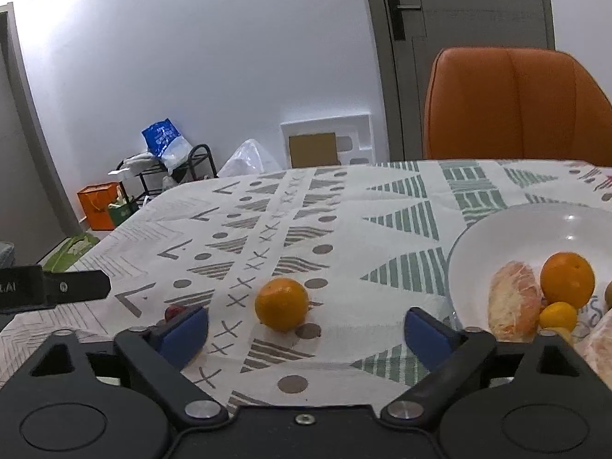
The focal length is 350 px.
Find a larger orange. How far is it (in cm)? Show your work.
Pixel: (281, 304)
Opposite edges: (272, 329), (291, 278)
Size in the image = √((291 - 272)² + (329 - 278)²) = 54 px
True size ≈ 3.8 cm
Distance = focal length × true size / size in the image = 350 × 3.8 / 54 = 24.6 cm
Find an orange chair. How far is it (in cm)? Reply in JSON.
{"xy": [522, 106], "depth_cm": 59.0}
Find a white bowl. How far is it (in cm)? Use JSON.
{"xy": [526, 226], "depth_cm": 23.8}
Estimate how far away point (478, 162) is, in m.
0.429
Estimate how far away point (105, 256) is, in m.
0.388
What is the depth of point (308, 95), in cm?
160.1
